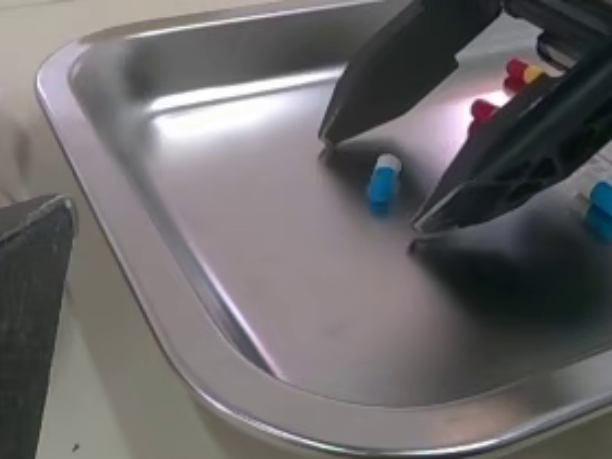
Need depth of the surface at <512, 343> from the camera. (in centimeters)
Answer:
19.8
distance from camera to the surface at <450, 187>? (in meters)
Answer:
0.213
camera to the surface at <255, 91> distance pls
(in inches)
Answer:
12.0
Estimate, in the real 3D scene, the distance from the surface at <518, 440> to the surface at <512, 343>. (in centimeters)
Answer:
5.8
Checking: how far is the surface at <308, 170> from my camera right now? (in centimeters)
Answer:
26.2
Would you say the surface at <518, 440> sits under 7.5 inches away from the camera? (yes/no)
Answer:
yes
